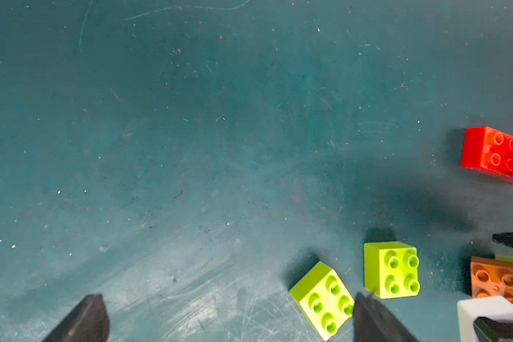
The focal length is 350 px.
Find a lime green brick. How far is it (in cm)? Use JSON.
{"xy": [321, 295], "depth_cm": 23.4}
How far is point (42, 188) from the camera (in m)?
0.21
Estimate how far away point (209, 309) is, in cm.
22.9
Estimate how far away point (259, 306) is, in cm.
23.6
